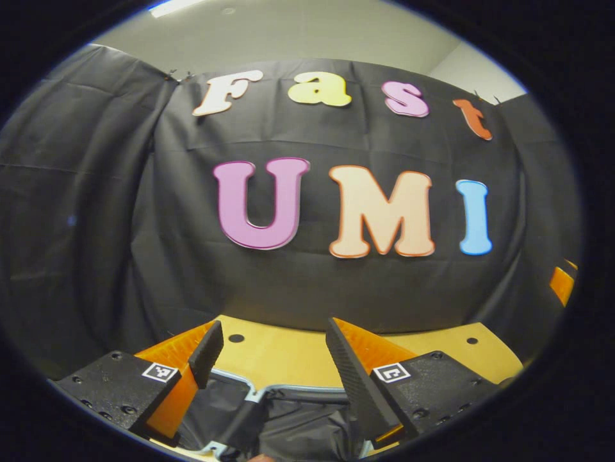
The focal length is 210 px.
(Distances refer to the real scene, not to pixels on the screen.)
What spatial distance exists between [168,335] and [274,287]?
641mm

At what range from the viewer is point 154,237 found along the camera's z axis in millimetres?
669

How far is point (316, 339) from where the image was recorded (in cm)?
59.0

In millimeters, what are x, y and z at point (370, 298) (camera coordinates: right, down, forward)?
(211, 244, 610)

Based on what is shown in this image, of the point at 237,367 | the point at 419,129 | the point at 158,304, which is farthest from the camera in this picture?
the point at 158,304

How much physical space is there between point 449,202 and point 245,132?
2.405 feet

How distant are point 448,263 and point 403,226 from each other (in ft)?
0.77

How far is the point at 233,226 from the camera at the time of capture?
623mm

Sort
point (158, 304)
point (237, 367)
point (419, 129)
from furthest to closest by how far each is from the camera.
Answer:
point (158, 304) → point (419, 129) → point (237, 367)

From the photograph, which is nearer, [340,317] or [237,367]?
[237,367]

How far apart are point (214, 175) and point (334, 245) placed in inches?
18.55

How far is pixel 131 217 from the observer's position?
2.050 feet

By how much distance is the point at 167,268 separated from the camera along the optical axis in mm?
681

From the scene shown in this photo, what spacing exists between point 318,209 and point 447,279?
20.75 inches

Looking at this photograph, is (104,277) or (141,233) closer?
(104,277)

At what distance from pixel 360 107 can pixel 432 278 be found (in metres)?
0.68

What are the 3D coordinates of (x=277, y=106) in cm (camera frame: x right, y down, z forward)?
(-8.6, -49.5, 58.8)

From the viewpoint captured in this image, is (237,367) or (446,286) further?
(446,286)

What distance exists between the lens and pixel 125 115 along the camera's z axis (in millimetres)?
478

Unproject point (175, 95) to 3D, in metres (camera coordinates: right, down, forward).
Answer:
(-0.606, -0.774, 0.639)

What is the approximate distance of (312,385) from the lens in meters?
0.37

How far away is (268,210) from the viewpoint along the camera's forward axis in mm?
609

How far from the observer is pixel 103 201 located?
1.570 ft
